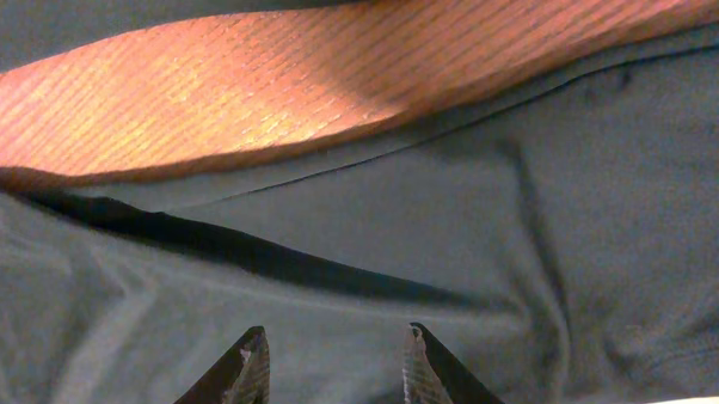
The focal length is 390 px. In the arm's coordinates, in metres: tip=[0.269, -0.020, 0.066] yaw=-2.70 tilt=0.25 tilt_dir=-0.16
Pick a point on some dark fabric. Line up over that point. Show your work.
Dark fabric: pixel (518, 232)
Spot straight below the gripper: (371, 242)
Error right in the image ~ 0.059 m
Error up in the image ~ 0.010 m
Image right, in the arm's axes = (cos(yaw), sin(yaw)) = (cos(-2.70), sin(-2.70)) = (-0.904, -0.427)
Image up, in the arm's axes = (-sin(yaw), cos(yaw)) = (0.427, -0.904)
Move = error right * image right + error up * image up = 0.059 * (-0.904, -0.427) + 0.010 * (0.427, -0.904) = (-0.049, -0.034) m
Goal = tip + move = (0.269, -0.020) + (-0.049, -0.034) = (0.220, -0.054) m
Length of the move = sqrt((-0.049)**2 + (-0.034)**2) = 0.060 m
Lined up before moving (within 0.02 m)? 0.060 >= 0.02, so no
